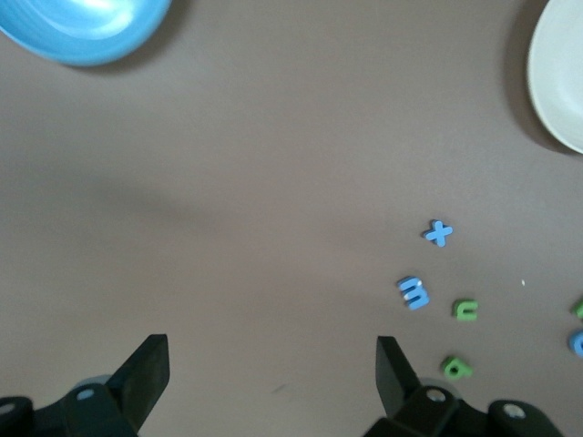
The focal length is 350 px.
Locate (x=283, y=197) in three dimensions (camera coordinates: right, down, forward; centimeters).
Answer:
(-1.2, -2.8, 38.6)

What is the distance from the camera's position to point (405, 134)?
374 millimetres

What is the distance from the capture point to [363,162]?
379 millimetres

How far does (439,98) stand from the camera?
1.202 feet

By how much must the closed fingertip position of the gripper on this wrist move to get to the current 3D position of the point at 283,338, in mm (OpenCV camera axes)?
(-2, 76, 258)

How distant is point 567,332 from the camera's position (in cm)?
42.6

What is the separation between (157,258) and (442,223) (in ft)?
1.054

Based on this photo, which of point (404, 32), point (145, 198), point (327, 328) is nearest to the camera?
point (404, 32)

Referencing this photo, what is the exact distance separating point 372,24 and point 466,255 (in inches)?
10.65

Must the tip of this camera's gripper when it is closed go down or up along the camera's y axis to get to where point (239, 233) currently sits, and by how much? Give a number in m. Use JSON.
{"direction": "up", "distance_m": 0.050}

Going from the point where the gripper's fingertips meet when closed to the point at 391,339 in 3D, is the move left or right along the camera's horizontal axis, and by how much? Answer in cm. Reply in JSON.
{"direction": "right", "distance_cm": 5.0}

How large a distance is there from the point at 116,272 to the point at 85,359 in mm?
122

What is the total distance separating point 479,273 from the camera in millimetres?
408

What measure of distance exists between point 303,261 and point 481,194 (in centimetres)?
21.1

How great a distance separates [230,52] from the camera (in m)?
0.354

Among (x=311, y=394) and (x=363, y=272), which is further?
(x=311, y=394)

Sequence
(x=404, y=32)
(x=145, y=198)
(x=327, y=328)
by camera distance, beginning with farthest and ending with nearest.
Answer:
(x=327, y=328)
(x=145, y=198)
(x=404, y=32)

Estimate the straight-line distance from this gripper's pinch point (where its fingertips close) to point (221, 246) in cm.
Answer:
24.6

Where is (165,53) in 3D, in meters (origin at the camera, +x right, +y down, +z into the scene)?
(-0.130, -0.170, 0.353)

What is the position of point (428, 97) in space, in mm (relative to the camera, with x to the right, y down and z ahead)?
(140, -130, 366)

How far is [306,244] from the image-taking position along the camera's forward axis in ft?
1.305

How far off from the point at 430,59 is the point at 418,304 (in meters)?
0.267

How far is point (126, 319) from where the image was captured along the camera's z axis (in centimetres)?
41.4

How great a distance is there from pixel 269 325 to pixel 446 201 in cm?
24.8

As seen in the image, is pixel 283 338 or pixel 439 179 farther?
pixel 283 338

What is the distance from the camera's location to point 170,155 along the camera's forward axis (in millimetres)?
375

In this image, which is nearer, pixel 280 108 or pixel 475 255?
pixel 280 108
